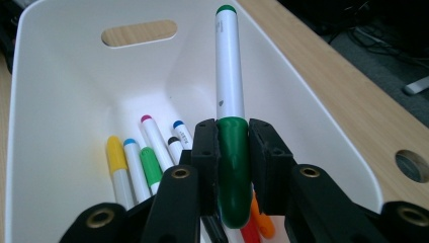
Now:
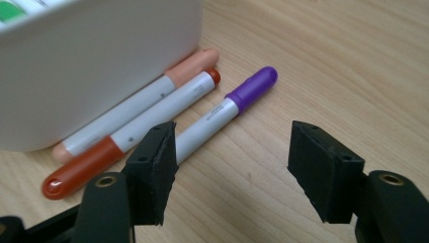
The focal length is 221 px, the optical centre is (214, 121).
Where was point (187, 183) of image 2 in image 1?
out of view
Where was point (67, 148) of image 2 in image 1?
out of view
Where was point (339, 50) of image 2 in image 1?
out of view
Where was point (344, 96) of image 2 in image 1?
out of view
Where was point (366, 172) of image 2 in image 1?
on the gripper
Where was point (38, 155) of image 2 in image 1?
out of view
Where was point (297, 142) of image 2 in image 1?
on the gripper
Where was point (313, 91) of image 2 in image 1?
out of view
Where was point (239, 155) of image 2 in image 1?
out of view
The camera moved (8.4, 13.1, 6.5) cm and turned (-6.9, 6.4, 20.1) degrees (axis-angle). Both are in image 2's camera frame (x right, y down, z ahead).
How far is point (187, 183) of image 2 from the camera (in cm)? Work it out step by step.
Same point in image 1: out of view, so can't triangulate
Depth ≈ 14.2 cm
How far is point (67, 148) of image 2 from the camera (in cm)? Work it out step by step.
Same point in image 1: out of view, so can't triangulate
Depth ≈ 13.4 cm
